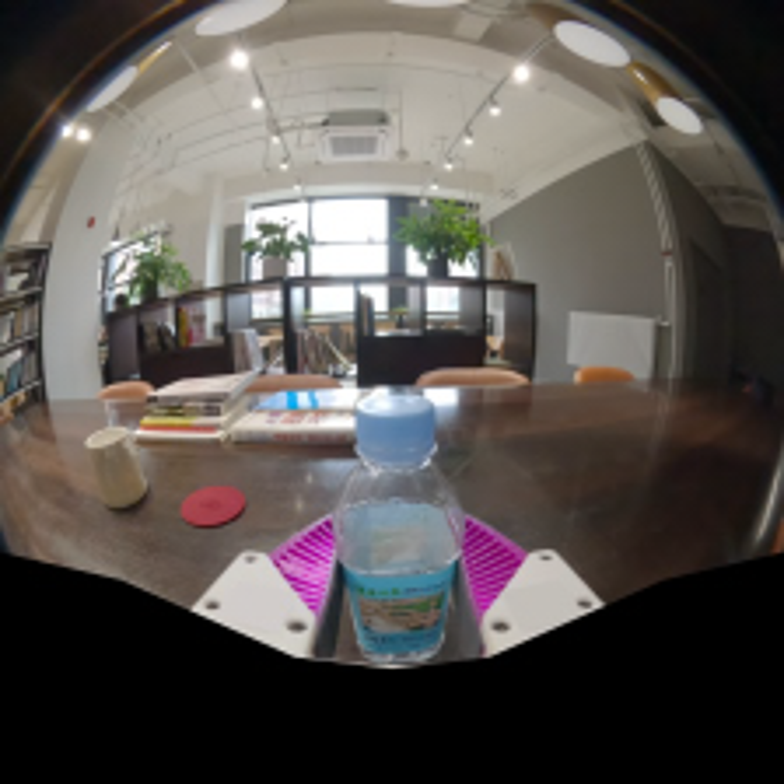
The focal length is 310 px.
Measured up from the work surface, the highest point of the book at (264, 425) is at 1.2 inches.
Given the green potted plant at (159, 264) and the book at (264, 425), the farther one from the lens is the green potted plant.
